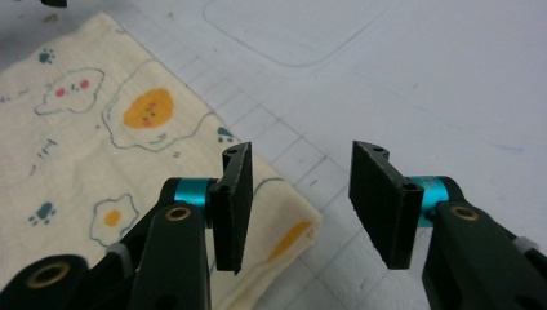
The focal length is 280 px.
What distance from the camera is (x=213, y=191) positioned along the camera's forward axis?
72 mm

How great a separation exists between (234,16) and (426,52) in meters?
0.157

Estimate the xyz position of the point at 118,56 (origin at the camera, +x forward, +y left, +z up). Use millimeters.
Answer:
(218, 122, 77)

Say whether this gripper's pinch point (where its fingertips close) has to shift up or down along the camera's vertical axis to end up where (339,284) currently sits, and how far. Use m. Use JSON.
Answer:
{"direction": "down", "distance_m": 0.049}

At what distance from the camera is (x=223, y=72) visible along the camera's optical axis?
0.673 ft

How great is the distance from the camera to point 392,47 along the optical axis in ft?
0.614

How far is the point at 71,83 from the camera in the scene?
0.222 m

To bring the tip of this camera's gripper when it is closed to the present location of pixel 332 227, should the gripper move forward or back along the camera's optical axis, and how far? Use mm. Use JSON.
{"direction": "forward", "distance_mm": 19}

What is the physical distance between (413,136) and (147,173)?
14.8cm

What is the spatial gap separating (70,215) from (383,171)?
16.8cm

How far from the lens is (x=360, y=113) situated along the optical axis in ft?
0.537

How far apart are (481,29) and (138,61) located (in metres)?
0.237

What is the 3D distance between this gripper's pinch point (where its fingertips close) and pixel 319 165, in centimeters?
4.1

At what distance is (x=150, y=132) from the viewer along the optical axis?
0.173 metres

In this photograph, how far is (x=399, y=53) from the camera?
183 millimetres

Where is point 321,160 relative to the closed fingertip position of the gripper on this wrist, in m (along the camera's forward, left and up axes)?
(0.039, -0.017, 0.003)

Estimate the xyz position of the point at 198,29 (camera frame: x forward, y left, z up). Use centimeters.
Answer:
(24.3, 6.5, 10.9)

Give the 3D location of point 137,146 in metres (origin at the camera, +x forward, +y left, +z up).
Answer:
(0.170, 0.083, 0.005)

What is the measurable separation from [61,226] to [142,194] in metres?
0.050

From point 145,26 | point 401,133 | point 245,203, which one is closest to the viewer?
point 245,203

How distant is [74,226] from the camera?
15.2cm

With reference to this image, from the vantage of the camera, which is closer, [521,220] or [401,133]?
[521,220]

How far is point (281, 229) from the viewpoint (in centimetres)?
12.2

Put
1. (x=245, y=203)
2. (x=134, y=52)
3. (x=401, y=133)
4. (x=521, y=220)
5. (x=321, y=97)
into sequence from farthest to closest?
1. (x=134, y=52)
2. (x=321, y=97)
3. (x=401, y=133)
4. (x=521, y=220)
5. (x=245, y=203)

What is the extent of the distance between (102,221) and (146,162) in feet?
0.126

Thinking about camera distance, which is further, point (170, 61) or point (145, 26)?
point (145, 26)

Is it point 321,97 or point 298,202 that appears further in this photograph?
point 321,97
